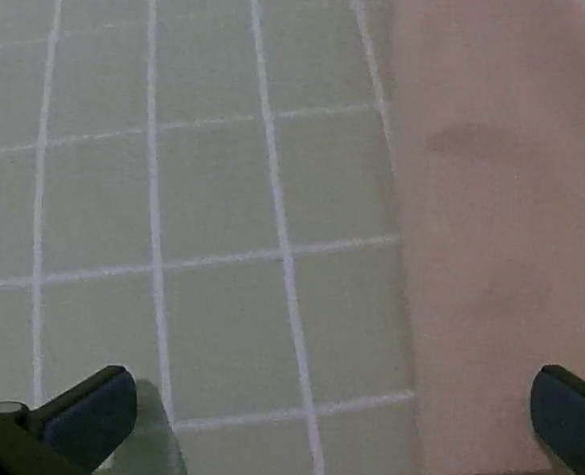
From the camera, how far is the point at x=125, y=314, in millimetres? -> About 158 millimetres.
how far between the point at x=219, y=422 and the grid mat at x=14, y=49
Report lengths in millimetres. -> Roughly 146 millimetres.
Depth of the point at x=219, y=422 from the viewer, in millimetres? -> Somewhere near 148 millimetres.
Which is nearest the camera out of the grid mat at x=14, y=49 and the point at x=6, y=457? -> The point at x=6, y=457 is the nearer one.
If I'm looking through this camera, how far away is the point at x=216, y=360, in millimetres? -> Roughly 154 millimetres.
What is the distance between the point at x=19, y=473 and the point at x=6, y=457, measured point to point, in millimetres? -> Approximately 6 millimetres.
